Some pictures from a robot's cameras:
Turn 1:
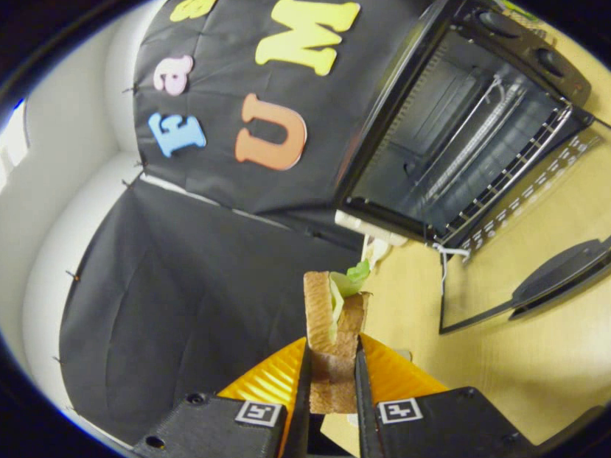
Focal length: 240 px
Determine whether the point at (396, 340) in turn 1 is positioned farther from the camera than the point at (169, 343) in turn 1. No
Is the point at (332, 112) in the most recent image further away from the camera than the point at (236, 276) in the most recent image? No
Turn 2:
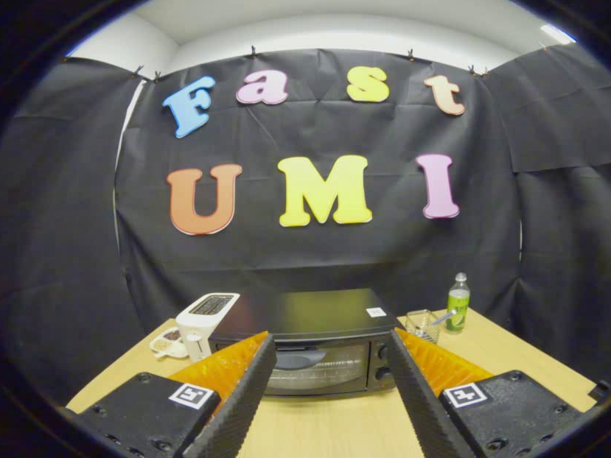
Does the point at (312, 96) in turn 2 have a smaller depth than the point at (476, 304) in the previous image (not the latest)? No
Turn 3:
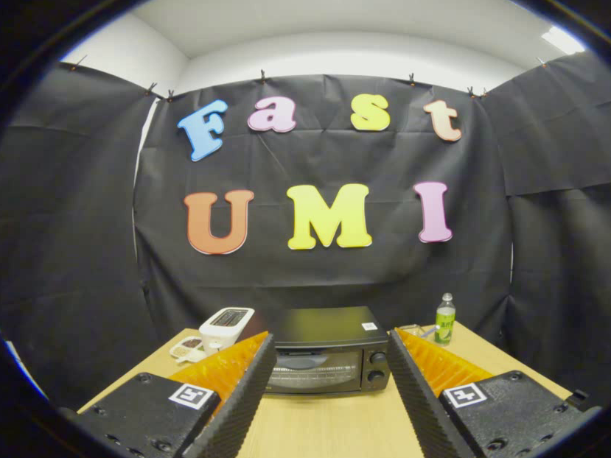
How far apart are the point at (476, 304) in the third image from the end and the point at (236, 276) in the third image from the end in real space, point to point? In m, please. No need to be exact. 0.87m
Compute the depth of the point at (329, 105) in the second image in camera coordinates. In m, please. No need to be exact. 0.86m
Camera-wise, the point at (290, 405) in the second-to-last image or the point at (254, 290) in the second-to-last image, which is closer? The point at (290, 405) in the second-to-last image
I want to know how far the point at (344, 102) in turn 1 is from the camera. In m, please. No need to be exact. 0.62m
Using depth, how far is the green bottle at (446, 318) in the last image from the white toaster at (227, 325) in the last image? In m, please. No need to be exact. 0.60m
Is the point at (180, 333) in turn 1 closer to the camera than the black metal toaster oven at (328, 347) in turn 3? No
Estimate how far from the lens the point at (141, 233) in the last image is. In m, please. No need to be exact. 0.89m
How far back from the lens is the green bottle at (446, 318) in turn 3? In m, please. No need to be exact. 0.55m
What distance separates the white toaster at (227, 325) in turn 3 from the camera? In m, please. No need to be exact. 0.55m
